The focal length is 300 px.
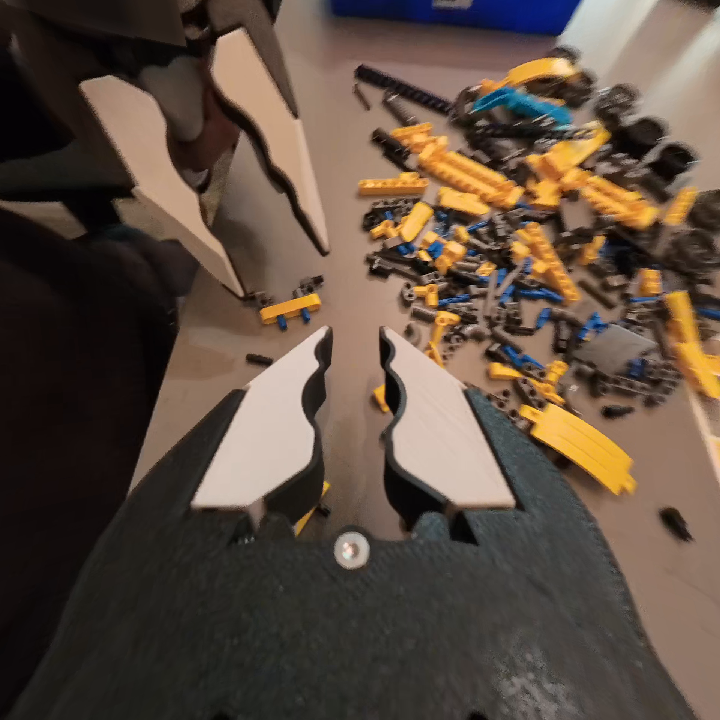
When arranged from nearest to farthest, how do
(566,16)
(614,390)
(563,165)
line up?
(614,390)
(563,165)
(566,16)

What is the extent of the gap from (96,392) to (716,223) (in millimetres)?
484

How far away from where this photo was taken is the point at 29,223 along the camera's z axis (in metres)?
0.210

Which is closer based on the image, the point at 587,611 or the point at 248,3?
the point at 587,611

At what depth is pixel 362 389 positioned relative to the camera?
0.190 metres

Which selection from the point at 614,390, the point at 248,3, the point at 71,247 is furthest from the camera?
the point at 71,247

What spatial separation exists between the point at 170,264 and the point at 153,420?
241mm

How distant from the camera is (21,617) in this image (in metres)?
0.161

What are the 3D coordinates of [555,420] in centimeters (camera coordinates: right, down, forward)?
(11.4, 3.5, 17.7)

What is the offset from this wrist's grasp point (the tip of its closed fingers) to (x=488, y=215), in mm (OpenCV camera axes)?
(105, -104, 95)

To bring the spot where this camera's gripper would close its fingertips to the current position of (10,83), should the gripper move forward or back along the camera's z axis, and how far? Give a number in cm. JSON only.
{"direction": "forward", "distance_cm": 5.3}

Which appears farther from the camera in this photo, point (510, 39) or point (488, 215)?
point (510, 39)

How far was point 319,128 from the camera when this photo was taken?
0.895ft

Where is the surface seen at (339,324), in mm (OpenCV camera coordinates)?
(-14, -24, 206)

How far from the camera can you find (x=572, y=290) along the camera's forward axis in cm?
21.7

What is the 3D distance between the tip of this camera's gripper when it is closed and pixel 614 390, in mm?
174

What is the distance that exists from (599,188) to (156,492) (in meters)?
0.343

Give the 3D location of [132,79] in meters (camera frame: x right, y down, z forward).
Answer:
(-0.103, -0.127, 0.137)

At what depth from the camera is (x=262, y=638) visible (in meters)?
0.043

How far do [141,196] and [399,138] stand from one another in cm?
22.2

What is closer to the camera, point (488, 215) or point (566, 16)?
point (488, 215)

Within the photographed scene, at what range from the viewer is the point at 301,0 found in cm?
34.7

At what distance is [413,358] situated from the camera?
0.110 meters

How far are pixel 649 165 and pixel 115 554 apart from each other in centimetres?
41.9

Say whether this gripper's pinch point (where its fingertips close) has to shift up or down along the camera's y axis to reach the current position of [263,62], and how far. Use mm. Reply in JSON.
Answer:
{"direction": "up", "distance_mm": 127}

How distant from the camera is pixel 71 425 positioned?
18.3 centimetres

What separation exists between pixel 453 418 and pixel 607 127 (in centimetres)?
37.6
